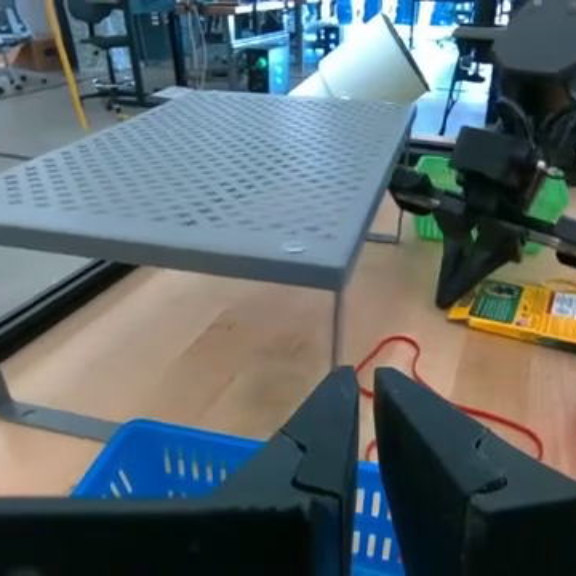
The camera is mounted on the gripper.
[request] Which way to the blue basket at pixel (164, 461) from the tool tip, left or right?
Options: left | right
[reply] left
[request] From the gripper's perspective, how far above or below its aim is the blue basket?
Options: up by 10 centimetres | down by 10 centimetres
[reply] down by 10 centimetres
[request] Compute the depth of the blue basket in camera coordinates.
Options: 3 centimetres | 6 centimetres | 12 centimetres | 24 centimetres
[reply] 24 centimetres
